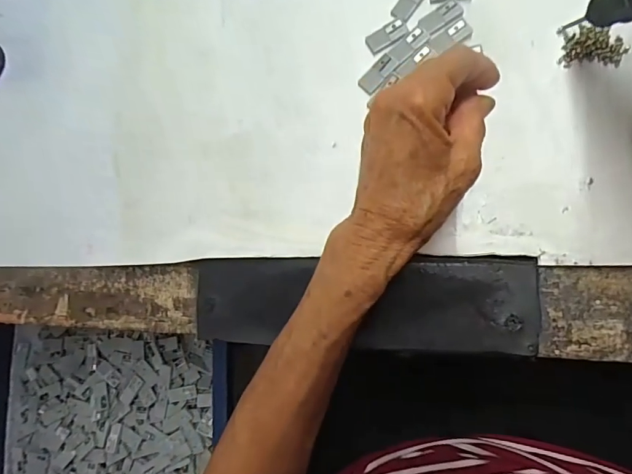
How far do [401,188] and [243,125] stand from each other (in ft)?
0.456

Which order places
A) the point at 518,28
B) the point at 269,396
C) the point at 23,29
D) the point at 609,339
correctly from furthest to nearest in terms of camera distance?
the point at 23,29 → the point at 518,28 → the point at 609,339 → the point at 269,396

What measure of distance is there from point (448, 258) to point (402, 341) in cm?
5.9

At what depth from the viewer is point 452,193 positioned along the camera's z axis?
206 millimetres

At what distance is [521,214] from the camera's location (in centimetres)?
26.5

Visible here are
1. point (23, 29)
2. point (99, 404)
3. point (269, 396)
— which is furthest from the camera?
point (99, 404)

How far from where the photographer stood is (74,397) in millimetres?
450

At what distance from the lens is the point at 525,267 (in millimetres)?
252

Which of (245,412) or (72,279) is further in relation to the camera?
(72,279)

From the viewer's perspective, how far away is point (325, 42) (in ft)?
0.963

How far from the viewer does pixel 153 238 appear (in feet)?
0.957

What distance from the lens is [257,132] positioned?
28.9cm

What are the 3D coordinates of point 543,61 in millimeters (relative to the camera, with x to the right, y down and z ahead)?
(151, -117, 275)

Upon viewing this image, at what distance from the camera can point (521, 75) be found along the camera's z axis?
0.899 ft

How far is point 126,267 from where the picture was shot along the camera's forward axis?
0.297 metres

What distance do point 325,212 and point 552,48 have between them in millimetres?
186

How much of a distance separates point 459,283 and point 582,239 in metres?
0.080

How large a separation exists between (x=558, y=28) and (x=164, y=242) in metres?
0.303

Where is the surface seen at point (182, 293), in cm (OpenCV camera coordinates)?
(-9.3, 4.0, 28.8)

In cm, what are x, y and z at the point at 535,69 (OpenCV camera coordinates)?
(14.5, -11.1, 27.4)

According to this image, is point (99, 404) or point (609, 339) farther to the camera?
point (99, 404)

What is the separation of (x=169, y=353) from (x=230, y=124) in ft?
0.894

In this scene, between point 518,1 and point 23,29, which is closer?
point 518,1
